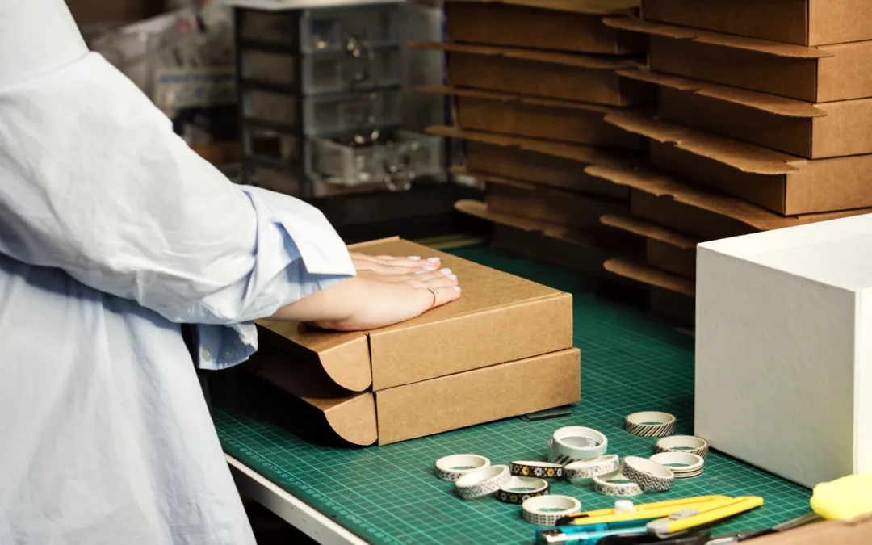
the yellow object @ <651, 510> depth value	4.0 ft
object length the stacked cardboard box @ <426, 359>	0.8 ft
measured depth of the stacked cardboard box @ <426, 359>	4.6 ft
